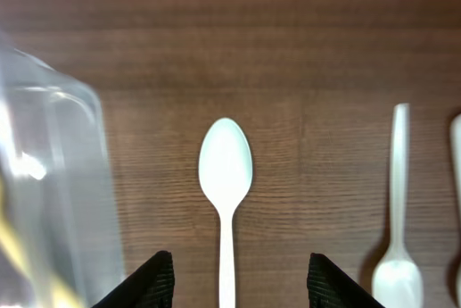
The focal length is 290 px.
How far is it from the fingertips to the white spoon at (226,159)? Answer in metres. roughly 0.111 m
